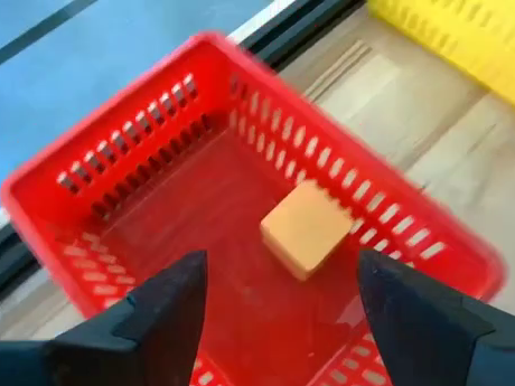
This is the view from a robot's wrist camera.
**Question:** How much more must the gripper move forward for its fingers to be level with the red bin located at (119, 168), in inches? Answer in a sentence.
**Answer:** Counting only the direction the gripper points, the red bin located at (119, 168) is ahead of the jaw tips by 2.8in.

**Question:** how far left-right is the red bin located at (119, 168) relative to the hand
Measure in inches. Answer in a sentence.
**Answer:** Measured sideways from the fingers, the position of the red bin located at (119, 168) is 2.9in left.

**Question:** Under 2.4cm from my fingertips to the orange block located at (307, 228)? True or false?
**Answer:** False

